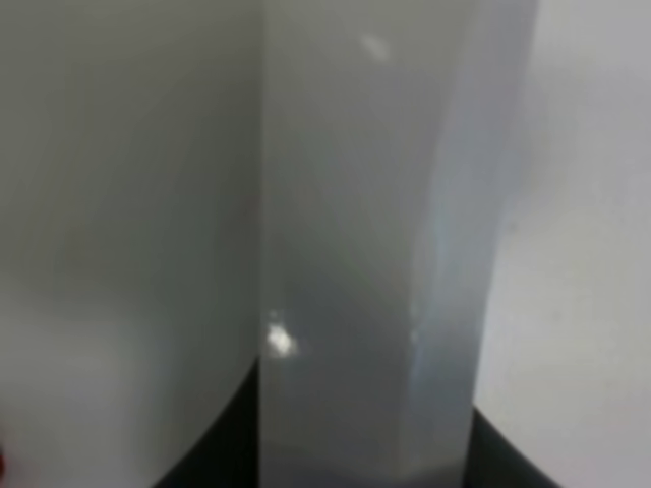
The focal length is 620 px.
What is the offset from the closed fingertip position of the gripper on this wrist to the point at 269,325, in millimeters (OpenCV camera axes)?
(-17, -10, 29)

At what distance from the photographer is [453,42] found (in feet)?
0.458

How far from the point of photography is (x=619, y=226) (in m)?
0.144

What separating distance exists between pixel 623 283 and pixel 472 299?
0.115 ft

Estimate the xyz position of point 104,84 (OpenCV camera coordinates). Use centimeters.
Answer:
(-4.7, -3.4, 13.3)

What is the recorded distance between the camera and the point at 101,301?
0.474ft

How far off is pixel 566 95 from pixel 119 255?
0.105 m

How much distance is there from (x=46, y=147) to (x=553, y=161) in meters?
0.111

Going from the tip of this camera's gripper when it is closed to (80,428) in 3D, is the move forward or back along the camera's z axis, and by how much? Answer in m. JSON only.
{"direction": "back", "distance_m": 0.033}

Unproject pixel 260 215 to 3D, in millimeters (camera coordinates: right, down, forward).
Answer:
(-16, -7, 145)

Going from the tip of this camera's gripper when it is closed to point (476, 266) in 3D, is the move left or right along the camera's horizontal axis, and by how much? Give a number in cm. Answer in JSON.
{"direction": "right", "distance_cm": 3.3}

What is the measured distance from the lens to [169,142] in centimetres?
13.7

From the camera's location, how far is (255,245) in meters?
0.146

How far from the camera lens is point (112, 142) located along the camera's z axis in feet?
0.446

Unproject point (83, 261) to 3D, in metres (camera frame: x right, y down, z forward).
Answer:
(-0.055, 0.004, 0.142)

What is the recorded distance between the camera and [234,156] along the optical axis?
141 millimetres

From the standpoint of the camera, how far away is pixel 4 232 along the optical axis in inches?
5.49

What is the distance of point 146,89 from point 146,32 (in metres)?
0.012

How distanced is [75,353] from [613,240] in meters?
0.128

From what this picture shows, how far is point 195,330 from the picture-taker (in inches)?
5.88

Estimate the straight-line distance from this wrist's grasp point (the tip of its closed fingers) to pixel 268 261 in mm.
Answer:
41
